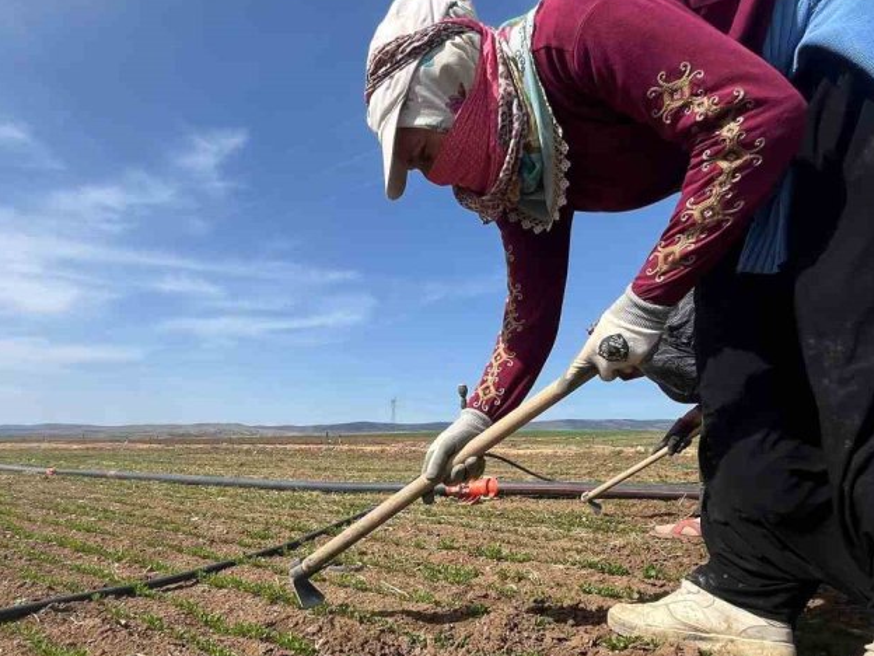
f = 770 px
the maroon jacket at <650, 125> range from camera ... 832 millimeters
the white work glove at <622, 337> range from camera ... 886 millimeters
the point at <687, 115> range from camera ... 761 millimeters
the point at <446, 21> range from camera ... 862 millimeters
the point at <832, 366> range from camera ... 788 millimeters
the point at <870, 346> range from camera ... 753 millimeters
